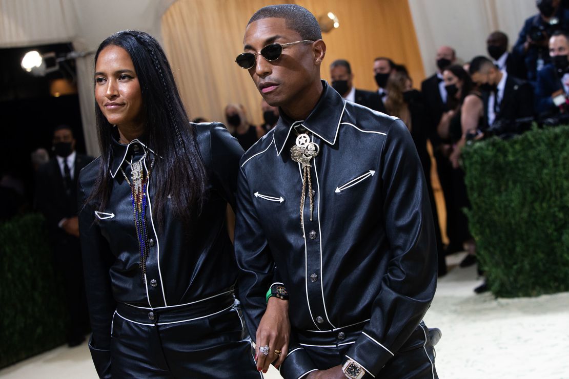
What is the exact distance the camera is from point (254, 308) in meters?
2.09

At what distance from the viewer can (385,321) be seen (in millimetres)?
1877

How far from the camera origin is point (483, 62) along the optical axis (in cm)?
680

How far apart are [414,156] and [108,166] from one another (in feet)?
3.67

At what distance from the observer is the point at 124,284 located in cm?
244

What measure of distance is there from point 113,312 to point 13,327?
4601mm

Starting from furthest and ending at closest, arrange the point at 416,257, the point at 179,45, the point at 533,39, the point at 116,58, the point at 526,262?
the point at 179,45 → the point at 533,39 → the point at 526,262 → the point at 116,58 → the point at 416,257

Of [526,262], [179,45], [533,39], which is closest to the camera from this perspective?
[526,262]

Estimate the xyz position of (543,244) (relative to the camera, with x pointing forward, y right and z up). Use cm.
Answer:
(574, 203, -43)

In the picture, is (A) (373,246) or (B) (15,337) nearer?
(A) (373,246)

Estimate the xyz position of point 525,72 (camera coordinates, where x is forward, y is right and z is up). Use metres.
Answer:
(7.37, 2.43, 1.18)

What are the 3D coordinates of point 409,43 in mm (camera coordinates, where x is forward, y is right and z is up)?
(11789, 2021, 2360)

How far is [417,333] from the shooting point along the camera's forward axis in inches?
79.4

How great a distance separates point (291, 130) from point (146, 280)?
2.33ft

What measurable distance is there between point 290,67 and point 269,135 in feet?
0.85

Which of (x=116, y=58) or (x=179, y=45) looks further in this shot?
(x=179, y=45)

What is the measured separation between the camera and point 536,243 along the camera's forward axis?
577cm

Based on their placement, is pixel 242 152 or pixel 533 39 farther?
pixel 533 39

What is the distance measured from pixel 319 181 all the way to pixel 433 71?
7353 millimetres

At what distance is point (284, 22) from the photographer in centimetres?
203

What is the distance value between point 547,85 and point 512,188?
1.16 m

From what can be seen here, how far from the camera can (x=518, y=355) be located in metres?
4.61

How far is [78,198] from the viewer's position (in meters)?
2.69
